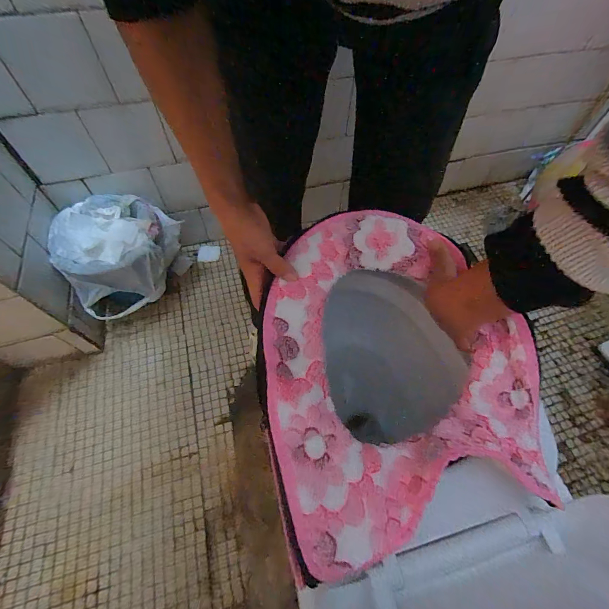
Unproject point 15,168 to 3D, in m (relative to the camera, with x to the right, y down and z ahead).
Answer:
(-0.616, -0.292, 0.662)

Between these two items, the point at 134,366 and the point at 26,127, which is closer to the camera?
the point at 26,127

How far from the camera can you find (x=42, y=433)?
0.762 m

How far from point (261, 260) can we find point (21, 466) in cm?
79.0

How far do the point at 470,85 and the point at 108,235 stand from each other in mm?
808

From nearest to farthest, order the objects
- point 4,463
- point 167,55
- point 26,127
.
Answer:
point 167,55
point 26,127
point 4,463

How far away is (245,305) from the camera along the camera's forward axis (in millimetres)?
939

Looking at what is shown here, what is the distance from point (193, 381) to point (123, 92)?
26.39 inches

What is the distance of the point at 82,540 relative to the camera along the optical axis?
67.0cm

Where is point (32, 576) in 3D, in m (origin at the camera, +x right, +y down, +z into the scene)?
(-0.529, 0.526, 0.639)

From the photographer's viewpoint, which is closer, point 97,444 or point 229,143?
point 229,143

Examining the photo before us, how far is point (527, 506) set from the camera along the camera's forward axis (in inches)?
14.57

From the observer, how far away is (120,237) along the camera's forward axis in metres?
0.767

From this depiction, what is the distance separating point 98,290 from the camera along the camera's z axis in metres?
0.777

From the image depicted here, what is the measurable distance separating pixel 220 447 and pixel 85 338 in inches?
17.40

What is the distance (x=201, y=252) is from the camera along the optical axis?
3.342ft

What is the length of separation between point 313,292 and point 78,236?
66.9cm

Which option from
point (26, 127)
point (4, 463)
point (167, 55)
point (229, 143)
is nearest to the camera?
point (167, 55)

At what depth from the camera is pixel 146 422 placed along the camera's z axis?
30.62 inches

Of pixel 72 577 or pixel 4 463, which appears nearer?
pixel 72 577

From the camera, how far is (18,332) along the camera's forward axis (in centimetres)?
70.6

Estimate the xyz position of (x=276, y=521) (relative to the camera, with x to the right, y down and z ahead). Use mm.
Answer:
(-61, 467, 703)

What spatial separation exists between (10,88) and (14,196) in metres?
0.202
